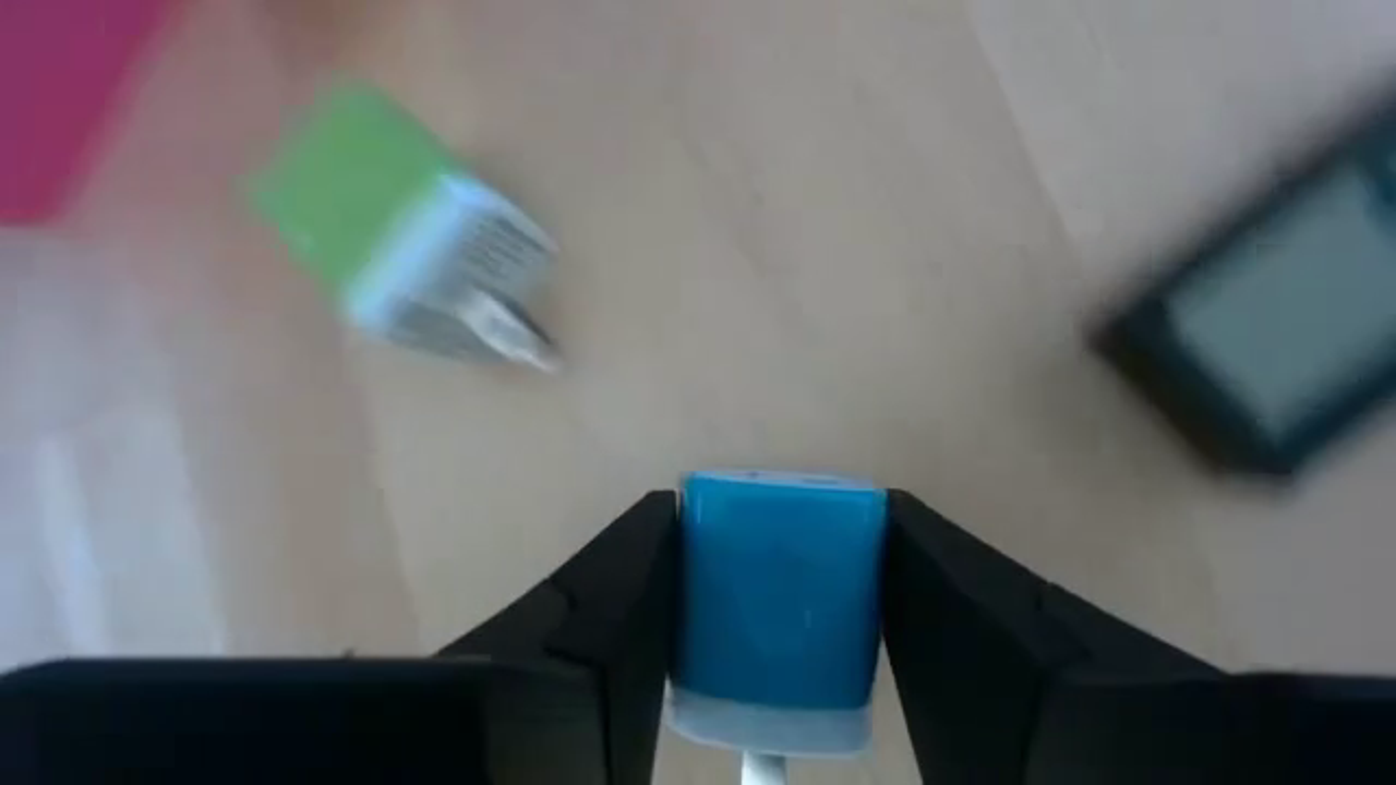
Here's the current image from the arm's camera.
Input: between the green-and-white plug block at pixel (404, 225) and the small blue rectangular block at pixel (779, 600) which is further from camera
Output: The green-and-white plug block is the more distant one.
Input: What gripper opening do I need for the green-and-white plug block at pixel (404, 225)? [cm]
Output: Somewhere near 3.1 centimetres.
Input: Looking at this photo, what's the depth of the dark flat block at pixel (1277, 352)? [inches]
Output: The dark flat block at pixel (1277, 352) sits about 4.0 inches away.
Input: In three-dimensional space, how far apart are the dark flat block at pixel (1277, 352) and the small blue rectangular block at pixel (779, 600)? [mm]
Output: roughly 81 millimetres
